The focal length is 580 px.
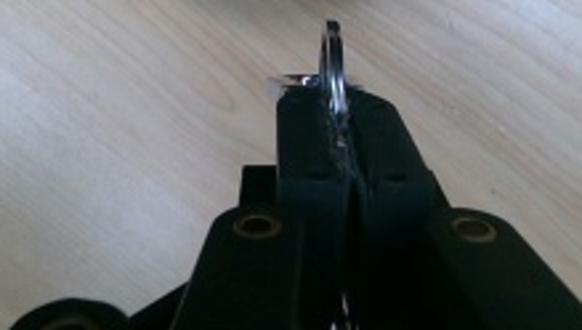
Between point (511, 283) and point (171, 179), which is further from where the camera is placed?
point (171, 179)

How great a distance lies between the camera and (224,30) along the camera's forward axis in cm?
22.4

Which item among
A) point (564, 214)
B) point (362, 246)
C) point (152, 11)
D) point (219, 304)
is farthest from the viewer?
point (564, 214)

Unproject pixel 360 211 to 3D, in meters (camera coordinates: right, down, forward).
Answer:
(0.010, 0.006, 0.084)

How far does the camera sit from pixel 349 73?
23.0 centimetres

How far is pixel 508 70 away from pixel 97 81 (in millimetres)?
165

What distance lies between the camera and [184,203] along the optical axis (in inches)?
9.26

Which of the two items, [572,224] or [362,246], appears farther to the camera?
[572,224]

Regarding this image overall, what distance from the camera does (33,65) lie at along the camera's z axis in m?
0.223

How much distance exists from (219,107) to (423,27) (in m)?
0.088

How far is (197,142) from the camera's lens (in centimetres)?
23.1

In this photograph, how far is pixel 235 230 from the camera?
0.075m

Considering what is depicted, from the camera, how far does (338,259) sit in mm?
85

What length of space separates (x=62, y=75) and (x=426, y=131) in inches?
5.79

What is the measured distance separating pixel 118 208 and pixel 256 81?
76 millimetres

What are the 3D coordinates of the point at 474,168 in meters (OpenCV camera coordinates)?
(0.075, 0.001, 0.239)

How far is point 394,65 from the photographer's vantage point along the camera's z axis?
23.0 cm

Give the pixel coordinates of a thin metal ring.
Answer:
(333, 65)
